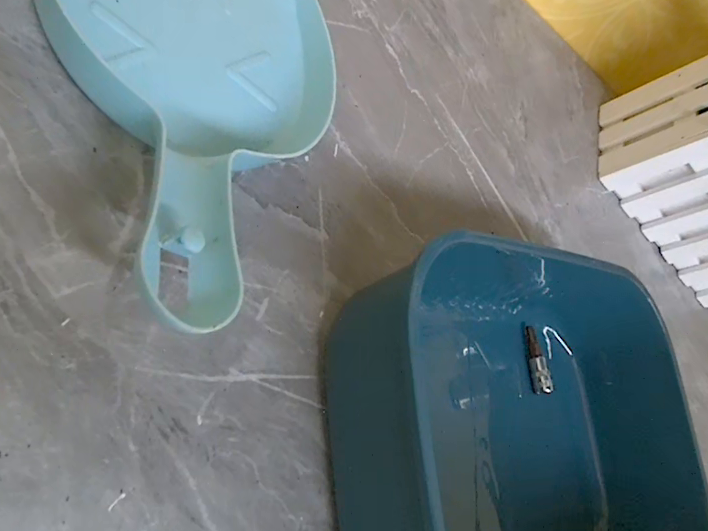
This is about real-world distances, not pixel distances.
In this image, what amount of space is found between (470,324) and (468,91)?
0.166 m

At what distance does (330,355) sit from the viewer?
30.2 cm

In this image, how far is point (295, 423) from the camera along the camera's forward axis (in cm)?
28.6

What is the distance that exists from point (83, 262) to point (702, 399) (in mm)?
568

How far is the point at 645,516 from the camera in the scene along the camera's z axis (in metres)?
0.404

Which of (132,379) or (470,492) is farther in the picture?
(470,492)

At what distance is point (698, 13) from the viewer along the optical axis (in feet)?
2.073

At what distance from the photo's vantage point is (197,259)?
0.753ft

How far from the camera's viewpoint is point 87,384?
22.6 cm

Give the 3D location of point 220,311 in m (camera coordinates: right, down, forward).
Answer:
(-0.045, 0.014, 0.222)

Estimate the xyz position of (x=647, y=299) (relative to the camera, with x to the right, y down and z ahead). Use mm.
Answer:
(182, 19, 426)

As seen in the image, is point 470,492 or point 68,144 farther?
point 470,492

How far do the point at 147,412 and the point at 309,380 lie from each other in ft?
0.260

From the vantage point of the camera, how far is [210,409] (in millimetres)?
258

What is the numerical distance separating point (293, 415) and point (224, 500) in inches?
1.81

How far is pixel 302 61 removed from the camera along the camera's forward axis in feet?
1.114

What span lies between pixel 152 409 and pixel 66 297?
0.048 m

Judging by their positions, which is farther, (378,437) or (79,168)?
(378,437)

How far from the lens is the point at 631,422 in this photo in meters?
0.433

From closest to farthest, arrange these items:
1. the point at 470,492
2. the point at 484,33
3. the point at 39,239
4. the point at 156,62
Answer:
the point at 39,239
the point at 156,62
the point at 470,492
the point at 484,33

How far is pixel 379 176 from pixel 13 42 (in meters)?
0.194

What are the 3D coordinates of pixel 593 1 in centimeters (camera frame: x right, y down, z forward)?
(22.3, -23.3, 62.3)

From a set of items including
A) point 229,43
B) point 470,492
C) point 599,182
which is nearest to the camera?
point 229,43
